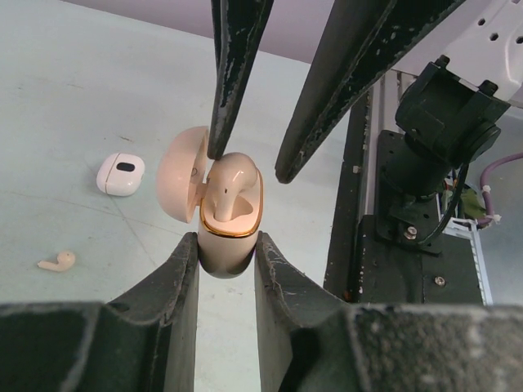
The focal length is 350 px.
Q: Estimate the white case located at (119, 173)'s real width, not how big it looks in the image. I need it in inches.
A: 1.8 inches
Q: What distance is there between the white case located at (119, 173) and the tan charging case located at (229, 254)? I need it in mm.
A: 273 millimetres
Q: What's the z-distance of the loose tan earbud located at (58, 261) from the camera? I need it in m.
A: 0.308 metres
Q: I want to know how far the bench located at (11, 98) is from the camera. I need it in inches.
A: 18.3 inches
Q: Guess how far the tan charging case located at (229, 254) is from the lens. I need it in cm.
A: 12.4 centimetres
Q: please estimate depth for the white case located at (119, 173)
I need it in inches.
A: 14.4 inches
